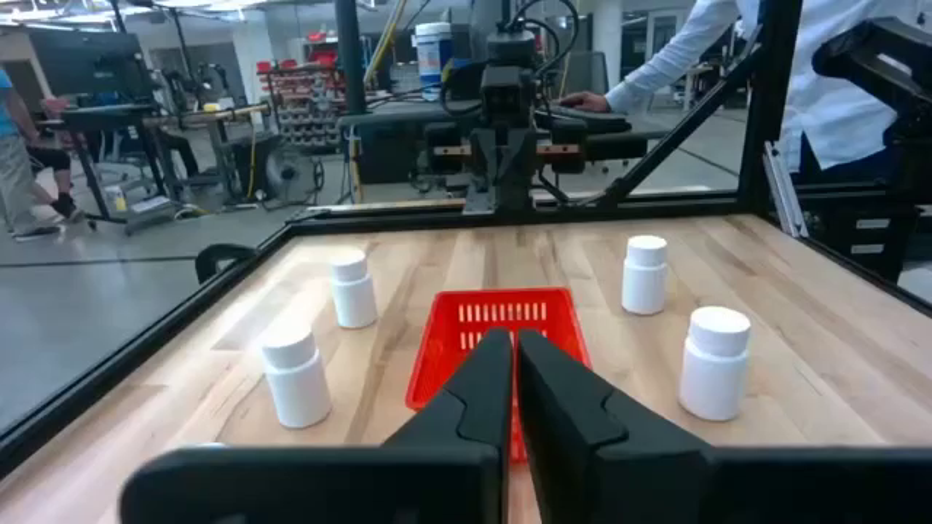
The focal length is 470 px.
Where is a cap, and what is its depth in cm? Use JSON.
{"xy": [645, 245], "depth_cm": 35.3}
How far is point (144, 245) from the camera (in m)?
2.546
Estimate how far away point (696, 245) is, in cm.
45.5
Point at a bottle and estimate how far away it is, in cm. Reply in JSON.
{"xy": [714, 373], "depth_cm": 26.6}
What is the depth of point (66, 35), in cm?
270.8
